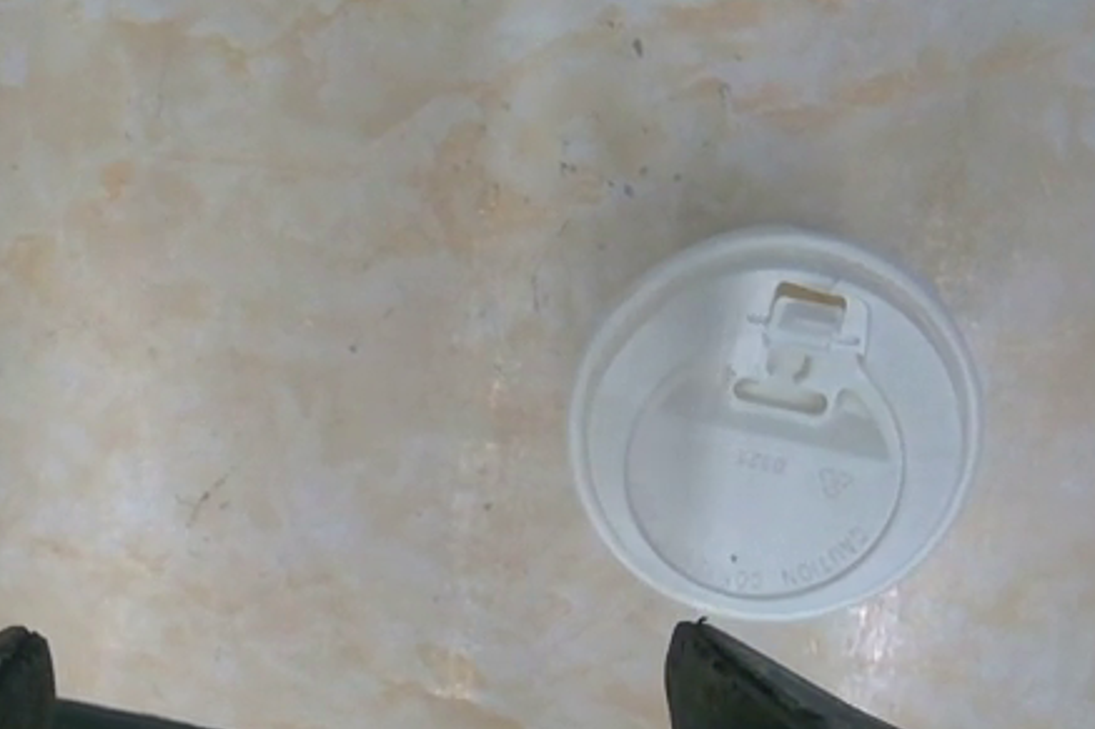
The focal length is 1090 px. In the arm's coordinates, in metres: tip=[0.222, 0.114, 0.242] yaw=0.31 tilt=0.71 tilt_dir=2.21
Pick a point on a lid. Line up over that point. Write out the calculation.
Lid: pixel (773, 407)
Spot straight below the gripper: (552, 422)
Error right in the picture ≈ 0.060 m
Error up in the picture ≈ 0.022 m
Picture right, in the arm's axes = (cos(yaw), sin(yaw)) = (cos(0.31), sin(0.31)) = (0.952, 0.305)
Picture up, in the arm's axes = (-sin(yaw), cos(yaw)) = (-0.305, 0.952)
Move = error right × picture right + error up × picture up = 0.060 × (0.952, 0.305) + 0.022 × (-0.305, 0.952) = (0.050, 0.039) m
Target = tip + move = (0.222, 0.114) + (0.050, 0.039) = (0.272, 0.153) m
Distance to move = √(0.050² + 0.039²) = 0.063 m
Lined up already (within 0.02 m)? 0.063 ≥ 0.02, so no
